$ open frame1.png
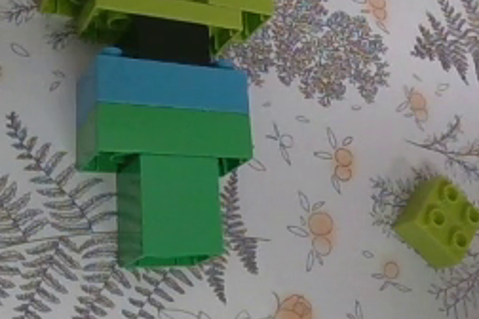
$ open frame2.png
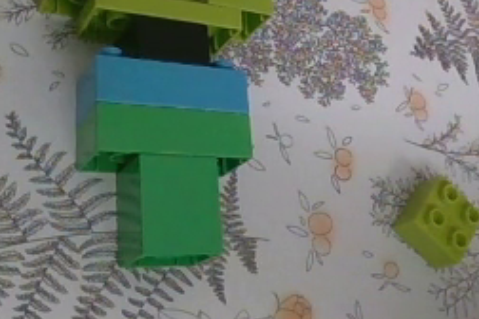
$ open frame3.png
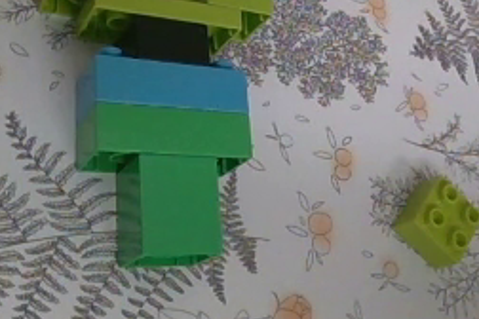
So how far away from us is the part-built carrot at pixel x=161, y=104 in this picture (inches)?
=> 11.3 inches
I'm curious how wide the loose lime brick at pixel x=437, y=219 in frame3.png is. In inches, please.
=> 1.5 inches
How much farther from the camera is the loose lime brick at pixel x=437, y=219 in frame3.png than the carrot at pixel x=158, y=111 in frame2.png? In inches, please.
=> 2.7 inches
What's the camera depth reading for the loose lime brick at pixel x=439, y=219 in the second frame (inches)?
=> 14.0 inches
